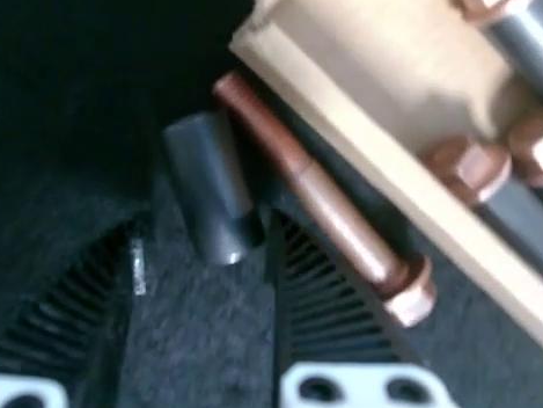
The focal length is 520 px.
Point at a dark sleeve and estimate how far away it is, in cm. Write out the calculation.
Position in the image: (211, 188)
Edge pixels: (189, 114), (235, 262)
Apparent size = sqrt((235 - 189)**2 + (262 - 114)**2) = 155 px
Actual size ~ 3.6 cm
Distance from the camera = focal length * actual size / apparent size = 520 * 3.6 / 155 = 12.1 cm
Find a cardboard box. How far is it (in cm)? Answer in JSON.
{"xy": [338, 115], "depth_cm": 10.5}
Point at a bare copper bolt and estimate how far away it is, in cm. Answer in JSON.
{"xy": [321, 202], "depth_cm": 13.0}
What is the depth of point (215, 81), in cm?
13.5
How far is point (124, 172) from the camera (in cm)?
13.6
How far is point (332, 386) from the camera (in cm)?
7.7
